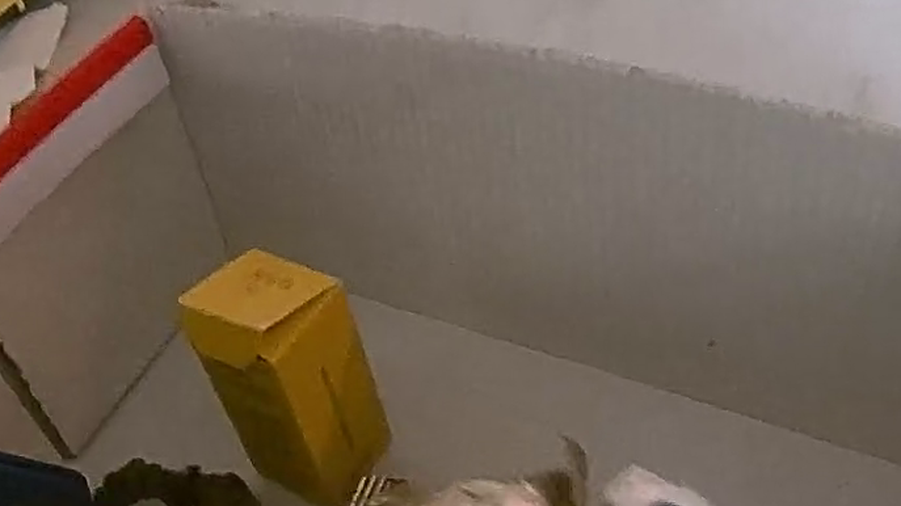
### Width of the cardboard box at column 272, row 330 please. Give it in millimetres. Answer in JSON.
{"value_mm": 42}

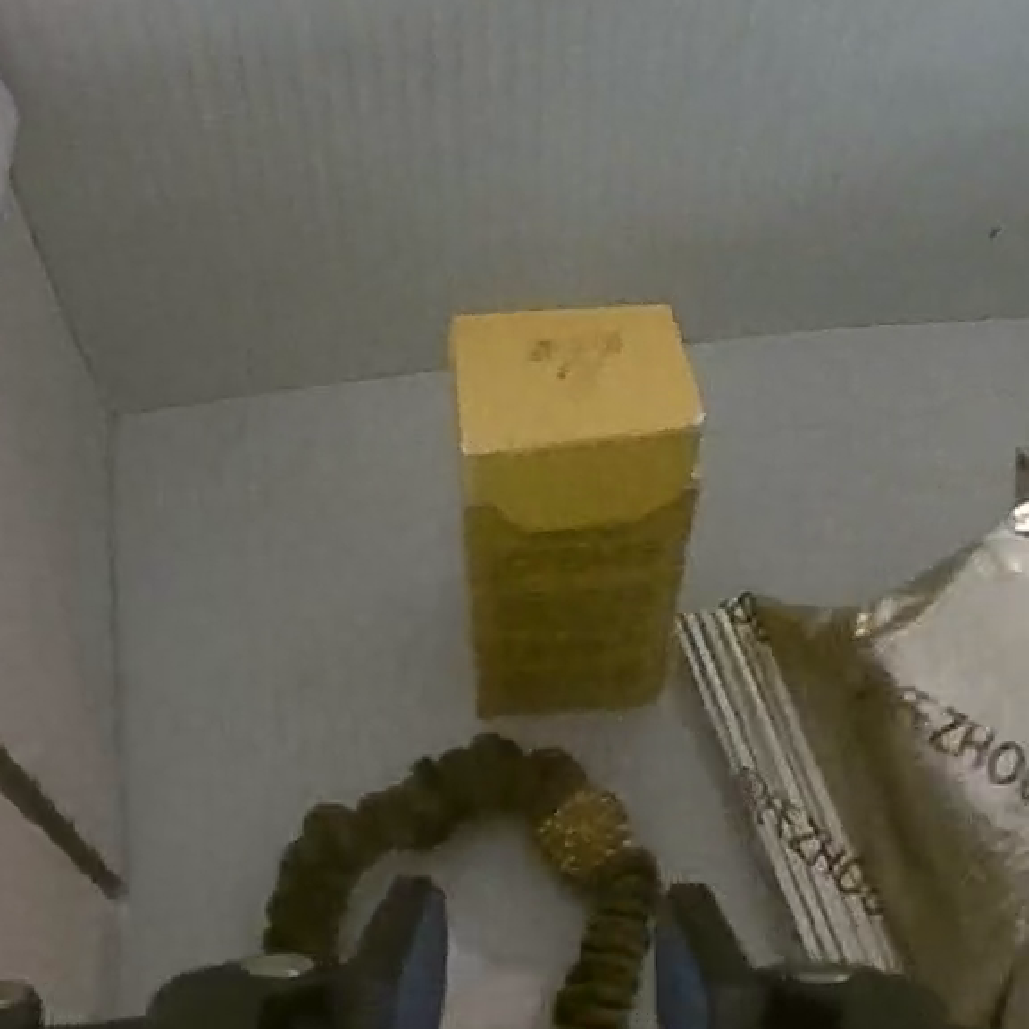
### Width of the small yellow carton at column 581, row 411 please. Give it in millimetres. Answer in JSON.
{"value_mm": 28}

